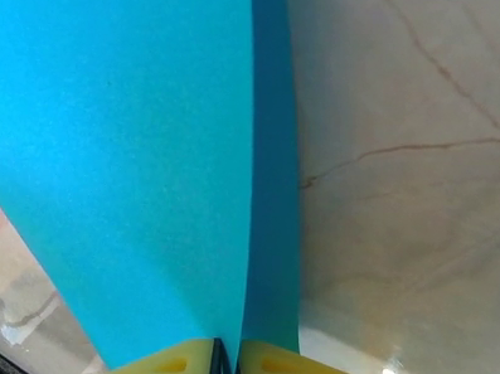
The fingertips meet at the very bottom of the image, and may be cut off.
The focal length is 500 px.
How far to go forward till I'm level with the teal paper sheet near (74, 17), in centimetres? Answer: 0.6 centimeters.
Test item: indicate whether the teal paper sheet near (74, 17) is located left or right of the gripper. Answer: Left.
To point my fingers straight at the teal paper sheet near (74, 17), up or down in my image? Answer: Up.
